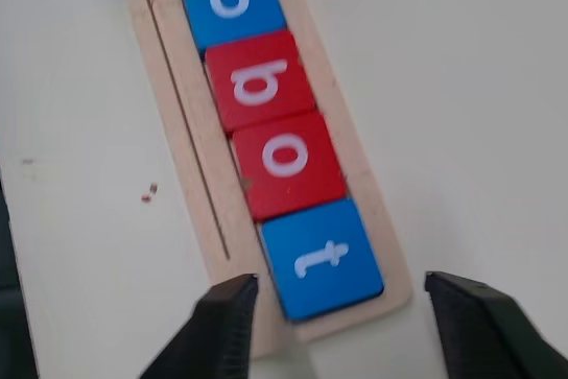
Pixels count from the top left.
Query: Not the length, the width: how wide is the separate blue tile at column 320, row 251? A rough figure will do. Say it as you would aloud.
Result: Three centimetres
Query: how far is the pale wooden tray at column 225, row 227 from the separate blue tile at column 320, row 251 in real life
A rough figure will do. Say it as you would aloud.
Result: Three centimetres
